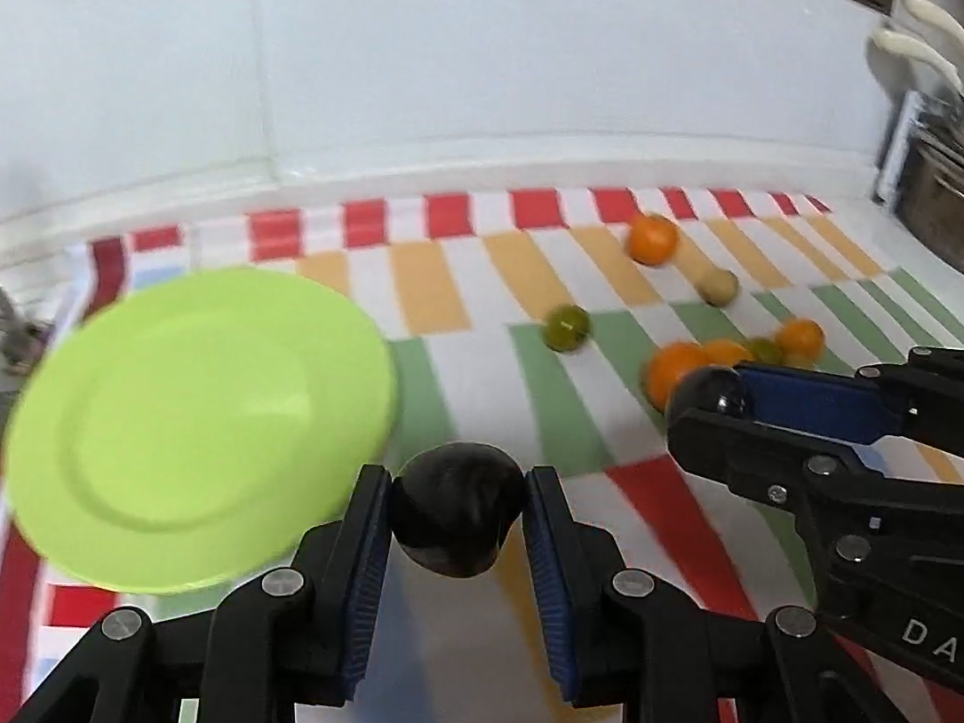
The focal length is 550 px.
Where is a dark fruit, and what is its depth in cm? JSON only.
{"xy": [457, 520], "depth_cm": 10.2}
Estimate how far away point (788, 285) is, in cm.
38.2
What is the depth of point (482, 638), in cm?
18.8
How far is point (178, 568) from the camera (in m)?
0.186
